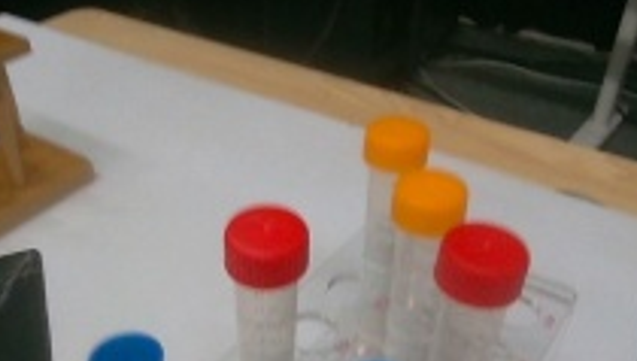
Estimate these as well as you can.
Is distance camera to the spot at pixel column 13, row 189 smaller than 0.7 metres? yes
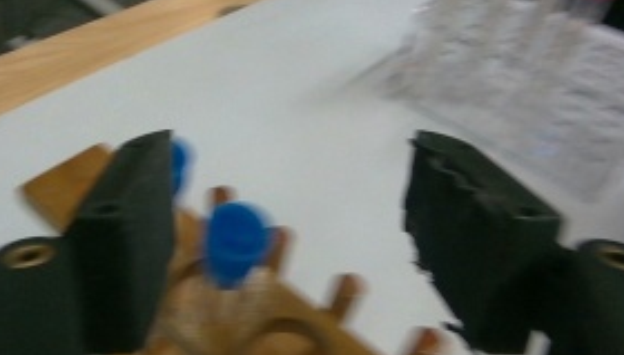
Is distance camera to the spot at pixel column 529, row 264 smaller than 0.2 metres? yes
